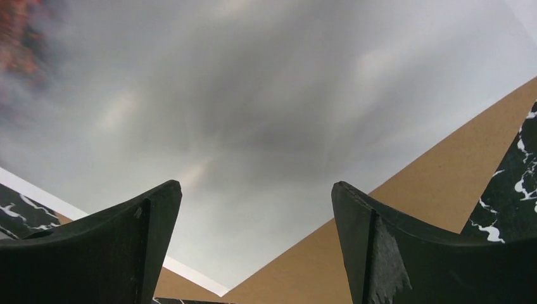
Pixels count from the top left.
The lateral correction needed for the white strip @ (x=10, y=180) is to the left.
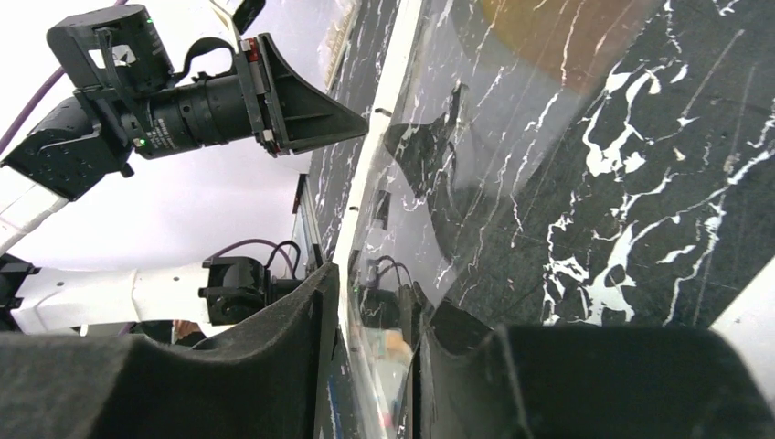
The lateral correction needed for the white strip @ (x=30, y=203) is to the left.
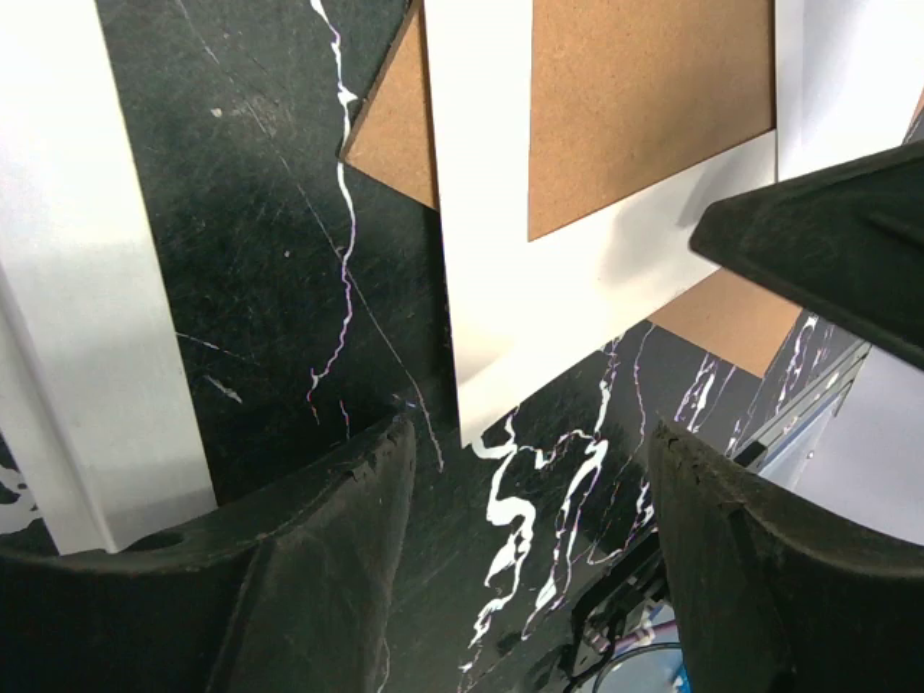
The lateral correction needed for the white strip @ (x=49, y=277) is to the left.
